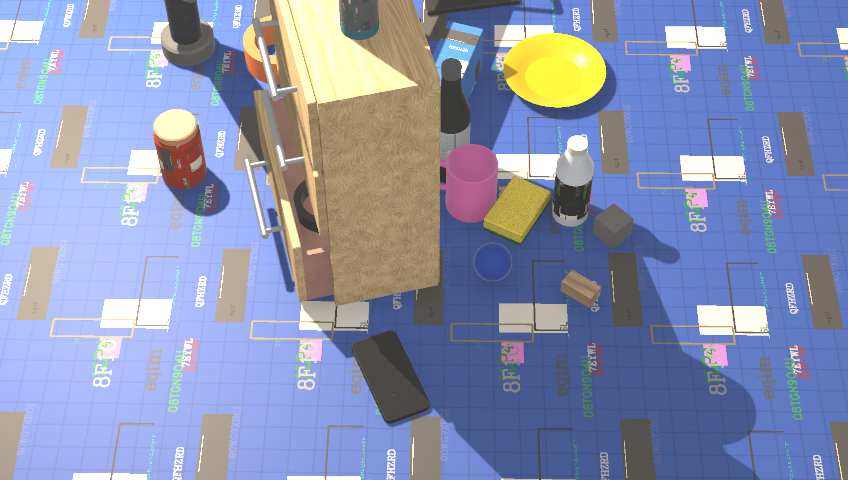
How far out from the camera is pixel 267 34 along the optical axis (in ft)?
8.312

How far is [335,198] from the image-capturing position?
2033 mm

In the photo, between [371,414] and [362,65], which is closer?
[362,65]

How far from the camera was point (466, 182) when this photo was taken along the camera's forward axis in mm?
2248

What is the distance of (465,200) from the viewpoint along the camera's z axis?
2.280 m

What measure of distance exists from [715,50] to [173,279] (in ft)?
3.229

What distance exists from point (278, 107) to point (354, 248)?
319mm

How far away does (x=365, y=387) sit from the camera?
214.0 centimetres

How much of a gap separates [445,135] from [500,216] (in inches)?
5.83

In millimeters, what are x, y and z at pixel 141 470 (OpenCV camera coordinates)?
(-384, 314, 2061)

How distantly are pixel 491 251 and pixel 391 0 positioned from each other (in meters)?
0.423

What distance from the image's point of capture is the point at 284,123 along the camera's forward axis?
2359mm

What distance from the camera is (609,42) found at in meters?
2.556

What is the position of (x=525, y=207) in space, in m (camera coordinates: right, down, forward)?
(0.154, -0.049, 2.303)

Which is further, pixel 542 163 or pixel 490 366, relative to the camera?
pixel 542 163

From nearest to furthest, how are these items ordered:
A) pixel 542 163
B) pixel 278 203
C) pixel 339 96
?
pixel 339 96 → pixel 278 203 → pixel 542 163

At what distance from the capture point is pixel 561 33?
2.570 m
